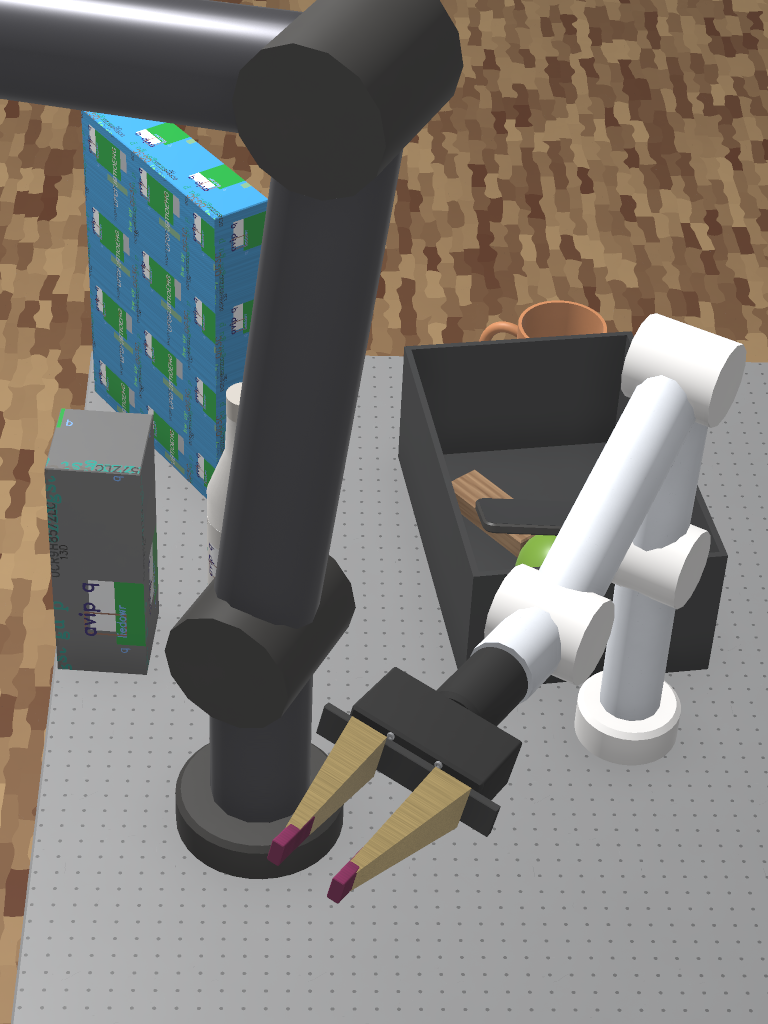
depth reading for the box located at (169, 281)	1.92 m
deeper object, the point at (4, 529) vs the point at (363, 648)	The point at (4, 529)
sensor-to-point at (198, 798) distance	1.69 m
